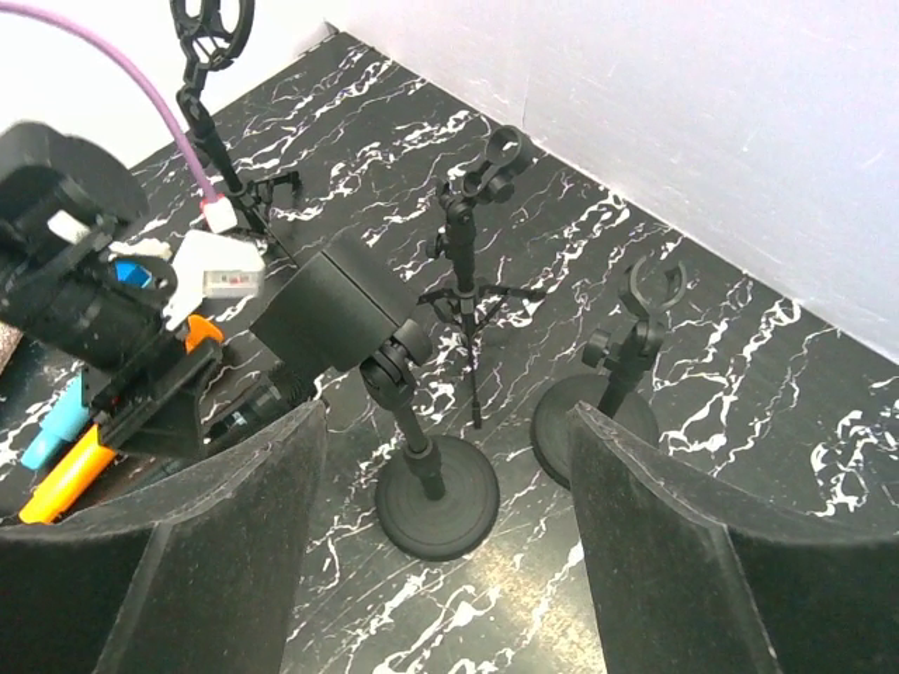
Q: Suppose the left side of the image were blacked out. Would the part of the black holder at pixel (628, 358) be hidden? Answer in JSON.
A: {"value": "no"}
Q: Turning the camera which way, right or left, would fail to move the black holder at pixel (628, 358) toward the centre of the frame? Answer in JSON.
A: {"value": "left"}
